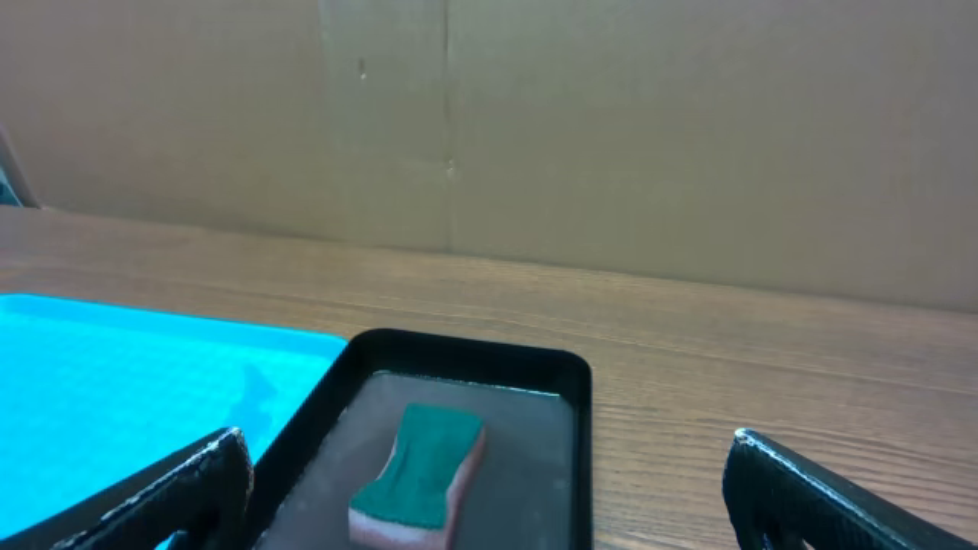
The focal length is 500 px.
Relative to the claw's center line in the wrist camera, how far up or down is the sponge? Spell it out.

Fifteen centimetres down.

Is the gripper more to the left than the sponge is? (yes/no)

No.

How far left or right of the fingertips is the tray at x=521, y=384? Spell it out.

Three centimetres right.

